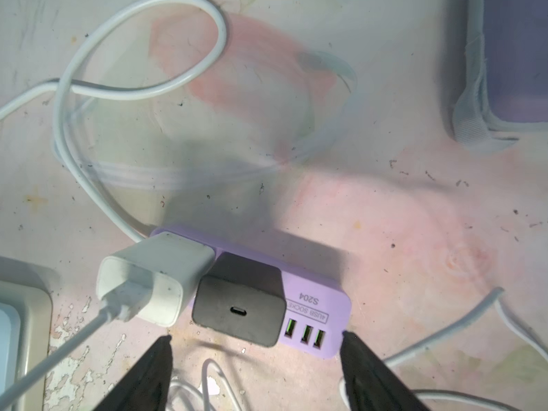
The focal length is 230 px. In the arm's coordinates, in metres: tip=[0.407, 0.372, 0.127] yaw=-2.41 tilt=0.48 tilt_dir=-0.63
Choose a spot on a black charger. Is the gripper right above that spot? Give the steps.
Black charger: at (240, 305)
Spot straight below the gripper: (258, 314)
Offset right in the picture ≈ -0.009 m
Offset up in the picture ≈ 0.004 m
Picture right, in the arm's axes = (cos(yaw), sin(yaw)) = (cos(-2.41), sin(-2.41)) = (-0.744, -0.668)
Picture up, in the arm's axes = (-sin(yaw), cos(yaw)) = (0.668, -0.744)
Move = offset right × picture right + offset up × picture up = -0.009 × (-0.744, -0.668) + 0.004 × (0.668, -0.744) = (0.009, 0.003) m
New position = tip + move = (0.407, 0.372) + (0.009, 0.003) = (0.416, 0.375) m
Length of the move = √(0.009² + 0.003²) = 0.009 m
Lined up (within 0.02 m)? 0.009 < 0.02, so yes
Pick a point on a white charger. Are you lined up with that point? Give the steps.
White charger: at (149, 283)
Spot straight below the gripper: (258, 314)
Offset right in the picture ≈ -0.055 m
Offset up in the picture ≈ 0.015 m
Picture right, in the arm's axes = (cos(yaw), sin(yaw)) = (cos(-2.41), sin(-2.41)) = (-0.744, -0.668)
Picture up, in the arm's axes = (-sin(yaw), cos(yaw)) = (0.668, -0.744)
Move = offset right × picture right + offset up × picture up = -0.055 × (-0.744, -0.668) + 0.015 × (0.668, -0.744) = (0.051, 0.026) m
New position = tip + move = (0.407, 0.372) + (0.051, 0.026) = (0.458, 0.398) m
Length of the move = √(0.051² + 0.026²) = 0.057 m
Lined up (within 0.02 m)? 0.057 ≥ 0.02, so no
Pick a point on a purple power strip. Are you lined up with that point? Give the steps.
Purple power strip: at (310, 312)
Spot straight below the gripper: (258, 314)
Offset right in the picture ≈ 0.034 m
Offset up in the picture ≈ -0.019 m
Picture right, in the arm's axes = (cos(yaw), sin(yaw)) = (cos(-2.41), sin(-2.41)) = (-0.744, -0.668)
Picture up, in the arm's axes = (-sin(yaw), cos(yaw)) = (0.668, -0.744)
Move = offset right × picture right + offset up × picture up = 0.034 × (-0.744, -0.668) + (-0.019) × (0.668, -0.744) = (-0.038, -0.009) m
New position = tip + move = (0.407, 0.372) + (-0.038, -0.009) = (0.369, 0.363) m
Length of the move = √((-0.038)² + (-0.009)²) = 0.039 m
Lined up (within 0.02 m)? 0.039 ≥ 0.02, so no
